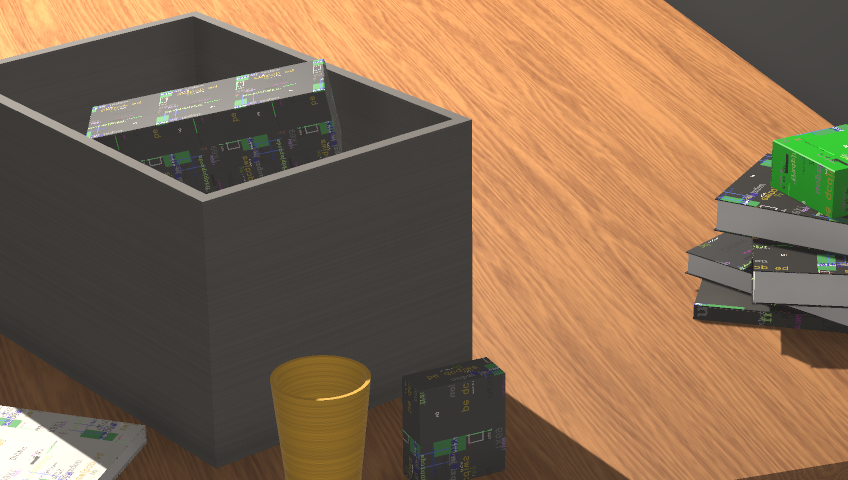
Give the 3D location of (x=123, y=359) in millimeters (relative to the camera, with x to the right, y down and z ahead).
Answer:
(-238, 95, 1841)

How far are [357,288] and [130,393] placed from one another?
0.203 m

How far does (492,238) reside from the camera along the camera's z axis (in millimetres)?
2179

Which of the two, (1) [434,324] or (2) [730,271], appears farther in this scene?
(2) [730,271]

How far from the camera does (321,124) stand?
185.0 centimetres

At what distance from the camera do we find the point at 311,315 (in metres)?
1.791

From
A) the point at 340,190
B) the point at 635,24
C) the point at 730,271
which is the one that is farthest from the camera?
the point at 635,24

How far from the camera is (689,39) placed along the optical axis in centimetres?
271.5

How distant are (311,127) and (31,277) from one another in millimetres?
275

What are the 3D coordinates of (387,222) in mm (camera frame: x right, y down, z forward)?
(-28, -14, 1814)

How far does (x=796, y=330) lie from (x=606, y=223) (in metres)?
0.280

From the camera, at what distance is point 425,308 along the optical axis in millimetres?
1870

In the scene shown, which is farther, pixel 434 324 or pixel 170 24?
pixel 170 24

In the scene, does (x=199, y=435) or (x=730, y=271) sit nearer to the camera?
(x=199, y=435)

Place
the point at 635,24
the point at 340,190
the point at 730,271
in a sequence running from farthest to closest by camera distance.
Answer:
the point at 635,24
the point at 730,271
the point at 340,190

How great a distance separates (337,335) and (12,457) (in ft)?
0.872

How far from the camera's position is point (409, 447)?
1.742 m

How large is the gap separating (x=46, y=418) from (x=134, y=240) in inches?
6.41

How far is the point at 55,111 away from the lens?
202.8cm

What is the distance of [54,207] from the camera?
1.863 metres

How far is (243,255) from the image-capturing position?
172.8 centimetres

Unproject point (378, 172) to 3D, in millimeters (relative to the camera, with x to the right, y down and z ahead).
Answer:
(-35, -52, 1792)

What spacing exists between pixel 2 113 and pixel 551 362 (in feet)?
1.626
